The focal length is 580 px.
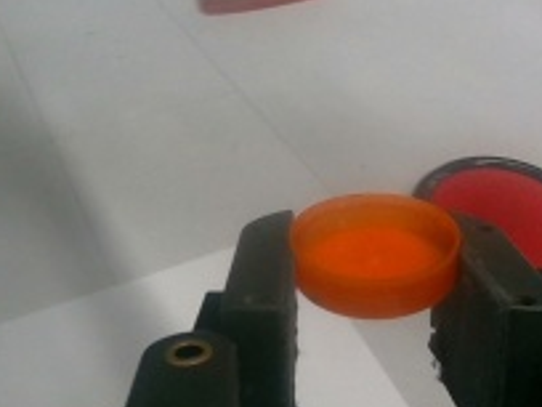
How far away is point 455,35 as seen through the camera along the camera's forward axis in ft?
1.106

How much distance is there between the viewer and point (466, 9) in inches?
14.31

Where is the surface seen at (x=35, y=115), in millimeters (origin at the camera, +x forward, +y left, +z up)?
(280, 109, 41)

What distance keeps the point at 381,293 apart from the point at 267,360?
20mm

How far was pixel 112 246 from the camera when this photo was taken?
8.55 inches

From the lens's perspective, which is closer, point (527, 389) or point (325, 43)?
point (527, 389)

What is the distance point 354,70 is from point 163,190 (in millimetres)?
129

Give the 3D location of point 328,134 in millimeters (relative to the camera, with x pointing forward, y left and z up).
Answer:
(266, -27, 32)

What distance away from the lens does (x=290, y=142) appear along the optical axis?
262mm

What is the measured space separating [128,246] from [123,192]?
0.100 feet

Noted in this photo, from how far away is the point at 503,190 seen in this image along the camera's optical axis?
0.217 metres

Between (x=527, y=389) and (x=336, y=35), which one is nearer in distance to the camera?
(x=527, y=389)

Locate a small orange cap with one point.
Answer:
(378, 254)

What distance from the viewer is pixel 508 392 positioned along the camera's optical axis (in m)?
0.071

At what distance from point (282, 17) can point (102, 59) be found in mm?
110

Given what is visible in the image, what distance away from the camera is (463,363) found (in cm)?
8.2

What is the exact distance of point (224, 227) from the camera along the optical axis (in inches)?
8.77

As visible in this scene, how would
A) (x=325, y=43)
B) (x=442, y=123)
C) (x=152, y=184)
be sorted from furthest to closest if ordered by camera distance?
(x=325, y=43)
(x=442, y=123)
(x=152, y=184)
